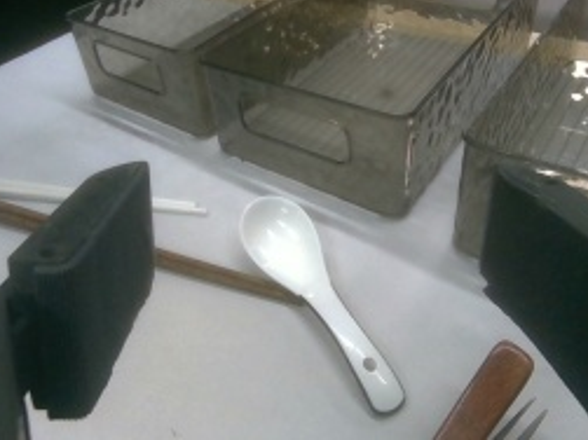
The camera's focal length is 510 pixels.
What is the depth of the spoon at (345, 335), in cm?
27.1
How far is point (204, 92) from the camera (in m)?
0.378
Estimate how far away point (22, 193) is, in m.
0.373
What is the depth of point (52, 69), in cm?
52.8
